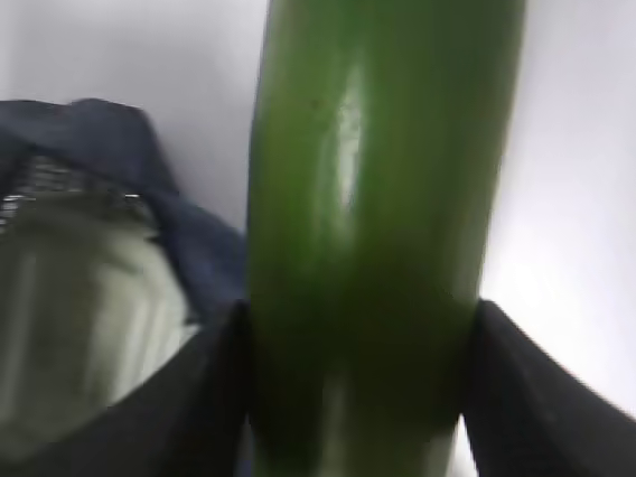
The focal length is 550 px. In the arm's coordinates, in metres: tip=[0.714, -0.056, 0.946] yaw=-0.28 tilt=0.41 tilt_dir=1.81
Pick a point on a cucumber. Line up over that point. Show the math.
Cucumber: at (375, 233)
Going straight down, the gripper lands at: (355, 340)
Error right in the image ≈ 0.008 m
Error up in the image ≈ 0.025 m
Image right, in the arm's axes = (cos(yaw), sin(yaw)) = (cos(-0.28), sin(-0.28)) = (0.961, -0.276)
Image up, in the arm's axes = (-sin(yaw), cos(yaw)) = (0.276, 0.961)
Move = error right * image right + error up * image up = 0.008 * (0.961, -0.276) + 0.025 * (0.276, 0.961) = (0.015, 0.022) m
Goal = tip + move = (0.714, -0.056) + (0.015, 0.022) = (0.729, -0.034) m
Length of the move = sqrt(0.015^2 + 0.022^2) = 0.027 m
Already lined up (within 0.02 m)? 0.027 >= 0.02, so no
